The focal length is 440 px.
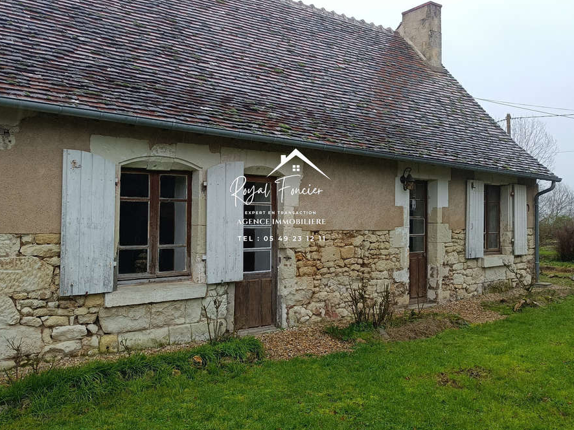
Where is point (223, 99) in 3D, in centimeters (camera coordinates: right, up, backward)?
(-84, 152, -572)

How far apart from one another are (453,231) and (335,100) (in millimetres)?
3248

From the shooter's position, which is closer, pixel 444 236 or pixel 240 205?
pixel 240 205

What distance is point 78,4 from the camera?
600 cm

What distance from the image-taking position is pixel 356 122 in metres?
6.86

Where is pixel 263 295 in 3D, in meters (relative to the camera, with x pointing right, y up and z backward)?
(-0.32, -1.10, -6.05)

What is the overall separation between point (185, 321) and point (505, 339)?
13.3ft

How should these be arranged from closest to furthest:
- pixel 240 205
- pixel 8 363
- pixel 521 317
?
pixel 8 363
pixel 240 205
pixel 521 317

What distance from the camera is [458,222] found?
26.8 feet

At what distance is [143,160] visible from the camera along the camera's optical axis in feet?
16.5

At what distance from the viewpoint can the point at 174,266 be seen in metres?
5.49

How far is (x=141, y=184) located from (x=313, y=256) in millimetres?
2557

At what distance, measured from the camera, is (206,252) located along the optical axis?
5.37 meters

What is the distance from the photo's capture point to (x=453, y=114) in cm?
902

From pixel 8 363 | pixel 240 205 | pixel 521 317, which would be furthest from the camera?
pixel 521 317

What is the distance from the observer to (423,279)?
807 centimetres

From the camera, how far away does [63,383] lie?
376 centimetres

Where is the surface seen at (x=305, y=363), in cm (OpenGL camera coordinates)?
(20, -159, -482)

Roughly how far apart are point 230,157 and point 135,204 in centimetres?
130

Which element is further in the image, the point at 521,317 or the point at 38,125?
the point at 521,317

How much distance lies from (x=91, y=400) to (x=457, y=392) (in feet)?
10.4

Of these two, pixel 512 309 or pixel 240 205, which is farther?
pixel 512 309

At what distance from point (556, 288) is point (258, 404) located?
312 inches
